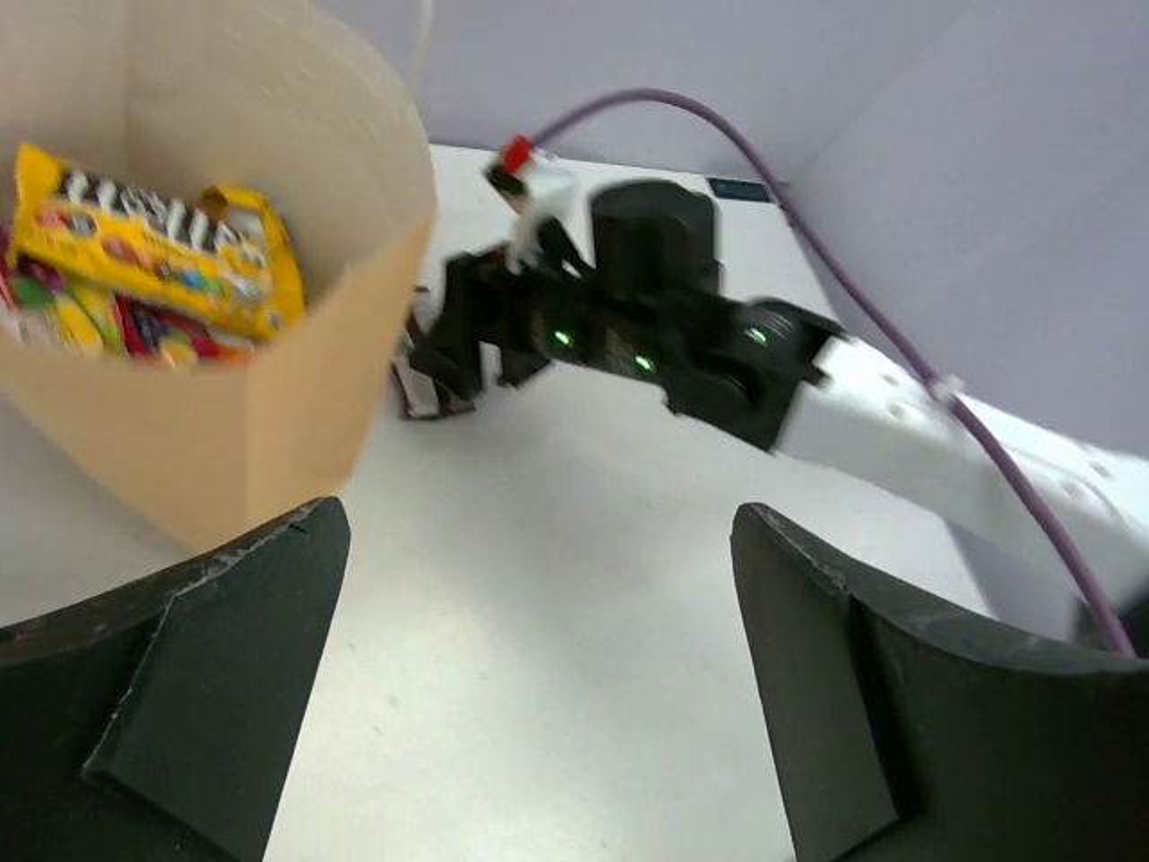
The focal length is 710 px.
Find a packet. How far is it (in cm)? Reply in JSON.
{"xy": [153, 246], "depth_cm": 32.3}
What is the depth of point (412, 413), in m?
0.54
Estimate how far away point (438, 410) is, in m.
0.56
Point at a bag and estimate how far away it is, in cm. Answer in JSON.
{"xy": [176, 97], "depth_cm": 36.4}
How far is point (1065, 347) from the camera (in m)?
0.72
